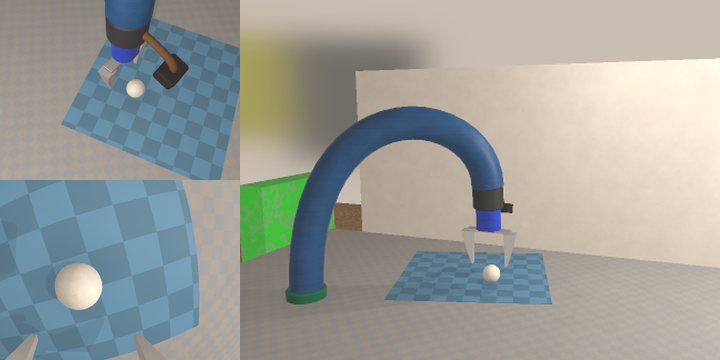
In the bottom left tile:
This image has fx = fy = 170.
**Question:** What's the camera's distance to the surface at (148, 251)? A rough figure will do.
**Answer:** 0.17 m

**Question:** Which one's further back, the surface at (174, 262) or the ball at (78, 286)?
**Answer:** the surface at (174, 262)

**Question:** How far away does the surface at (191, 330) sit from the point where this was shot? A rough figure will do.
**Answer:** 0.22 m

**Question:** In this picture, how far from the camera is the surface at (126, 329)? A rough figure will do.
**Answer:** 0.20 m

